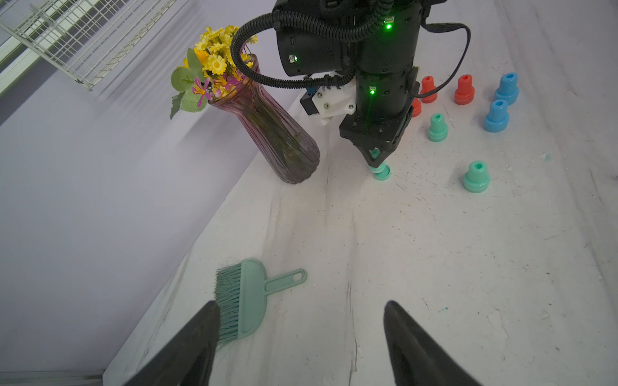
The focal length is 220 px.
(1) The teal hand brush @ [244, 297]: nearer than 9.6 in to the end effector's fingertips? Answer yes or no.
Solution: No
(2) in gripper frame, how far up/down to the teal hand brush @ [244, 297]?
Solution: Down by 9.4 in
